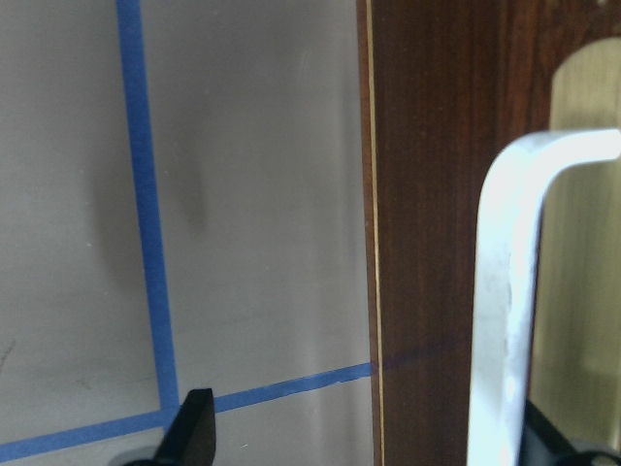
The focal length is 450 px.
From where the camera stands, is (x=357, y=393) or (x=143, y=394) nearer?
(x=143, y=394)

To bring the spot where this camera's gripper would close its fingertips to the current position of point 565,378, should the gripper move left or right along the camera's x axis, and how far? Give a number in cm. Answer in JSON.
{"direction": "right", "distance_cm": 6.5}

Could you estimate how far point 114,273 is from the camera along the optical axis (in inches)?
8.81

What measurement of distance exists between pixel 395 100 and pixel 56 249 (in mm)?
178

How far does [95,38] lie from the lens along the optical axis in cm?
20.1

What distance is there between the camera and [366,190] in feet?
0.873

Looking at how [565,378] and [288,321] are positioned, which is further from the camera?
[288,321]

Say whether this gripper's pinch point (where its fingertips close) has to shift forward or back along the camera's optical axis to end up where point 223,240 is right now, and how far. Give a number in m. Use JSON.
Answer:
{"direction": "forward", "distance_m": 0.081}

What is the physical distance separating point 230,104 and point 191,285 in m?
0.097

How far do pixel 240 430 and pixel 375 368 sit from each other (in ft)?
0.300

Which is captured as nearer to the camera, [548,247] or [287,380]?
[548,247]

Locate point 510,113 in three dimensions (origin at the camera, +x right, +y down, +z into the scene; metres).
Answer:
(0.070, -0.043, 0.160)

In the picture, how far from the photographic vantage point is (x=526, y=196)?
0.389 ft

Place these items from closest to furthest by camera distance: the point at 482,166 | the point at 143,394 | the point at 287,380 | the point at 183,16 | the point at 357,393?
the point at 482,166 < the point at 183,16 < the point at 143,394 < the point at 287,380 < the point at 357,393

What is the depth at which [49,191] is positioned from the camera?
0.675 ft

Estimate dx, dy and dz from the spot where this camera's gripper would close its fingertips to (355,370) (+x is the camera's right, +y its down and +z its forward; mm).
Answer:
(15, 30, 131)

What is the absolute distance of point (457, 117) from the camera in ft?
0.609

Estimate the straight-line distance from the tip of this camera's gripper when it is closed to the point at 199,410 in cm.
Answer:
5.5

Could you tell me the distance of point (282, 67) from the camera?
0.769 feet

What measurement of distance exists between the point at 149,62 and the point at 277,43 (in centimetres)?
6.4

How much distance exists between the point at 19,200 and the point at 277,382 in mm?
168

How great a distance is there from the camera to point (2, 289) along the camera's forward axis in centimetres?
20.7

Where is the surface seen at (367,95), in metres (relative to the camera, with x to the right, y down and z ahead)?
(0.030, -0.077, 0.248)

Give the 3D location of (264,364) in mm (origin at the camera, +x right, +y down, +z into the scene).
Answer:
(-29, 77, 266)

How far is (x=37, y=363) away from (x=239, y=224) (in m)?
0.119

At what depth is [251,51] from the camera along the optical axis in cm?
22.7

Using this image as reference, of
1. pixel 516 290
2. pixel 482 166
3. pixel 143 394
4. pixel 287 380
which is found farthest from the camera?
pixel 287 380
